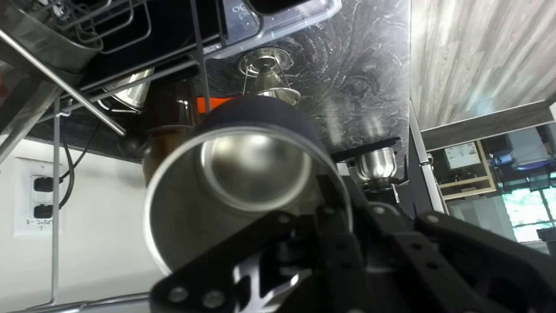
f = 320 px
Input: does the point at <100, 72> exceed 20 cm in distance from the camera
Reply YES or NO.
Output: YES
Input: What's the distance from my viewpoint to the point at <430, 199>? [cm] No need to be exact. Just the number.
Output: 307
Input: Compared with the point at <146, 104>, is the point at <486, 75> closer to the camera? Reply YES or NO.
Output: NO
